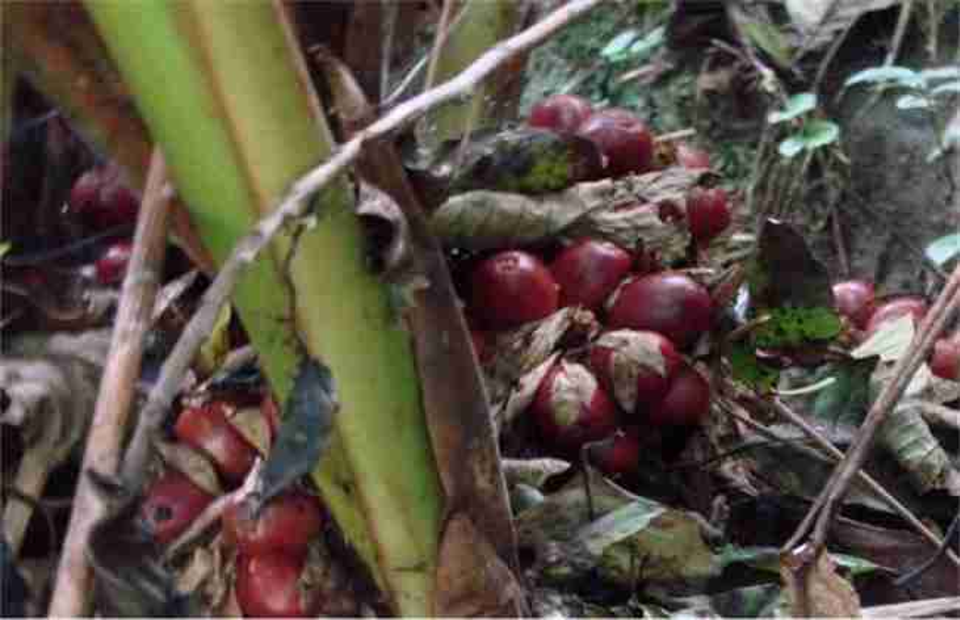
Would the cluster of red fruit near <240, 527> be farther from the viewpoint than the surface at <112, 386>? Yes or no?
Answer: yes
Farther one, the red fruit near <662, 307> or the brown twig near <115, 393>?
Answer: the red fruit
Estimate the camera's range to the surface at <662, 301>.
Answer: 24.7 inches
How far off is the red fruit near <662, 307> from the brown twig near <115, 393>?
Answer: 8.6 inches
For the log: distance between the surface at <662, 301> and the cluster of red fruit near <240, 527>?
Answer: 6.4 inches
